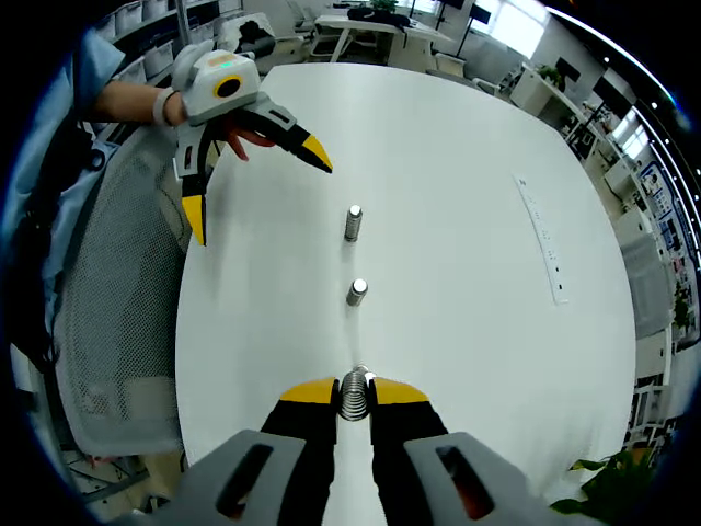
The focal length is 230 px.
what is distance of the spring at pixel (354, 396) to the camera Roughly 104mm
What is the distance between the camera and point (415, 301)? Roughly 268mm
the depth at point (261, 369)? Roughly 224mm
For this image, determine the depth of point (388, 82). Roughly 463mm
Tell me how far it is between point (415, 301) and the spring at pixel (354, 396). Roughly 181mm
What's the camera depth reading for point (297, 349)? Roughly 237mm
